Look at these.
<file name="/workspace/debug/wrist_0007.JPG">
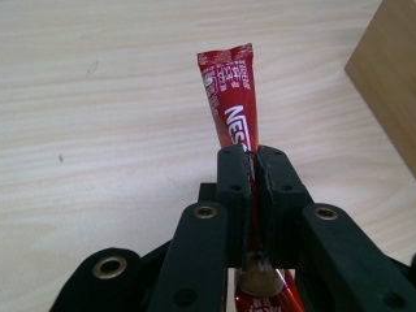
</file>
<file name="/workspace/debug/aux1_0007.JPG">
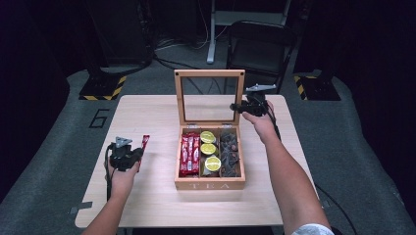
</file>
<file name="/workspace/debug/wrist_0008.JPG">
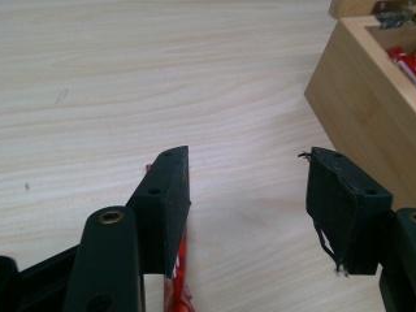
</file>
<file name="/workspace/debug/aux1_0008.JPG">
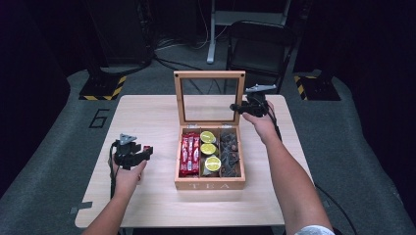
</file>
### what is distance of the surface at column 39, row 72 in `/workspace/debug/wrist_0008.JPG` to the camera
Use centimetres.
24.7 cm from the camera.

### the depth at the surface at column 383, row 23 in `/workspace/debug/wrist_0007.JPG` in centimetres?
18.3 cm or so.

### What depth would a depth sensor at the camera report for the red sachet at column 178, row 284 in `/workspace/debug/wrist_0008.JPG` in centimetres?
15.4 cm or so.

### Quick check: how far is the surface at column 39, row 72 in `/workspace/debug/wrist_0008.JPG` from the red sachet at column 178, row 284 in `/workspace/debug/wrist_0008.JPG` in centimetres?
Approximately 21.1 cm.

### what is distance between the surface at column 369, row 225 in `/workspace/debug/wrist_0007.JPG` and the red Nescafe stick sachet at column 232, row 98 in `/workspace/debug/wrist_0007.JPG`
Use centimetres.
approx 12.0 cm

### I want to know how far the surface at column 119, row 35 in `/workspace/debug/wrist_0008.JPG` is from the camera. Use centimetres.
Its depth is about 28.0 cm.

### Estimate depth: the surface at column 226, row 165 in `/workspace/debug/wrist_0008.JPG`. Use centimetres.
That's 20.6 cm.

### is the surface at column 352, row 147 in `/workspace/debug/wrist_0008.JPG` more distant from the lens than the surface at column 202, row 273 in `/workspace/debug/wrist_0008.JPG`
yes

